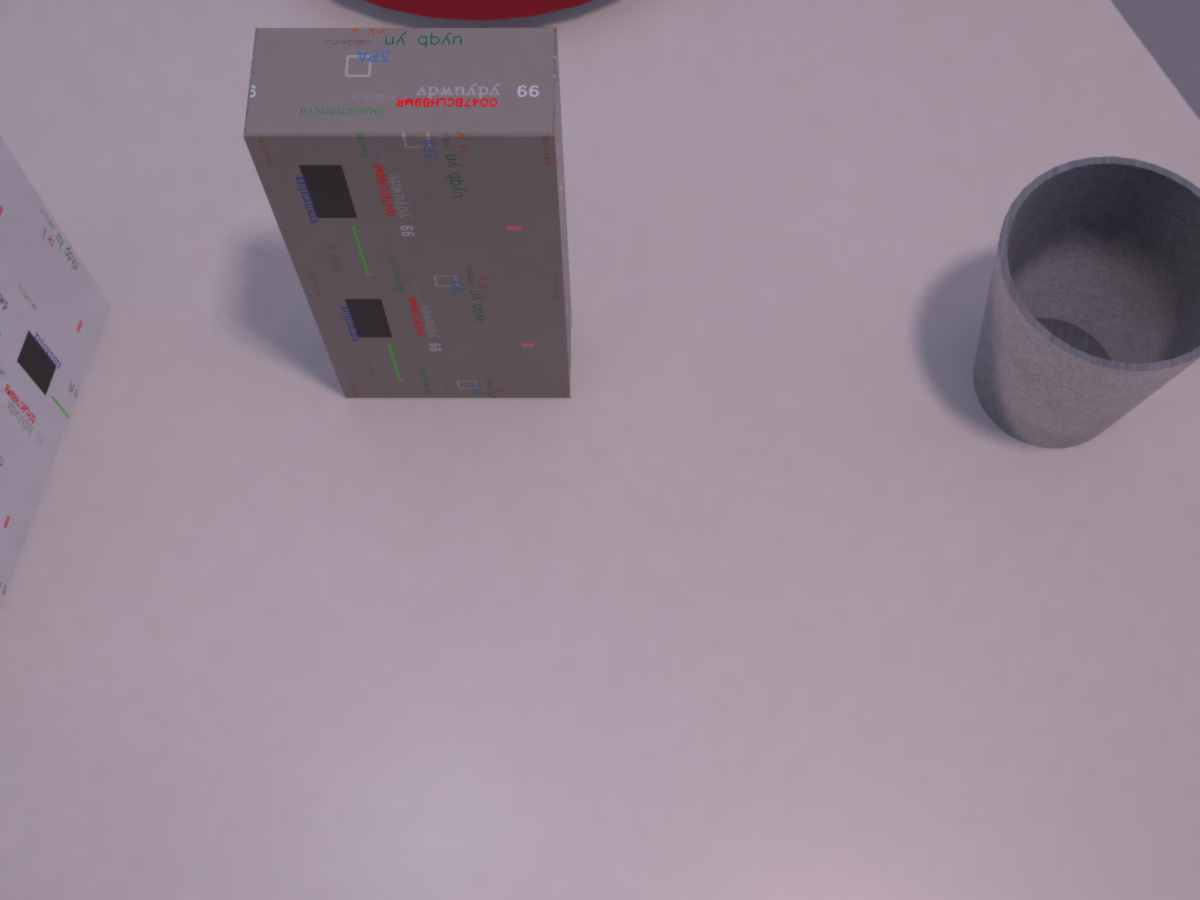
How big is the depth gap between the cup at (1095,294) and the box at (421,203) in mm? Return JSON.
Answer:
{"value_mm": 126}
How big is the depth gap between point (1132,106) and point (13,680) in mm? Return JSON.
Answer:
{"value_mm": 99}
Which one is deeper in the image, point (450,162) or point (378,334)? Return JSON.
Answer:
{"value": "point (378,334)"}
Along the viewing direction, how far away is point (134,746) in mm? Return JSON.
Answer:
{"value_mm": 565}
